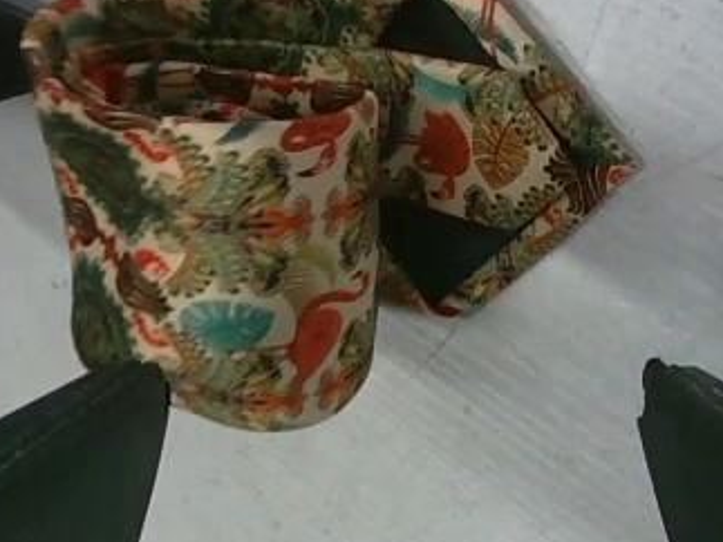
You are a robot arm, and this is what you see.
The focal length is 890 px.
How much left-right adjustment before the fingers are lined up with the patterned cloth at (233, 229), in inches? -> left 1.1 in
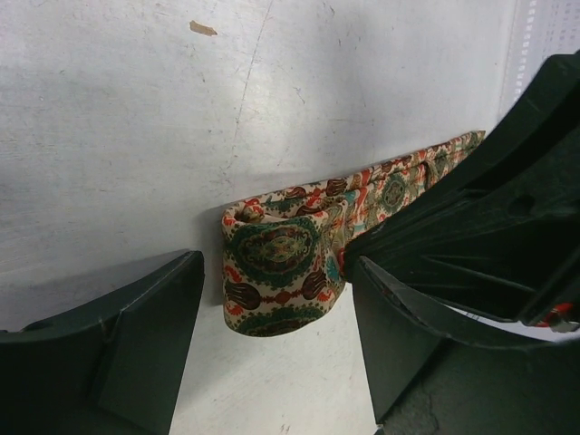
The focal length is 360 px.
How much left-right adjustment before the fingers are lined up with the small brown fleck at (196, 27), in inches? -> left 1.2 in
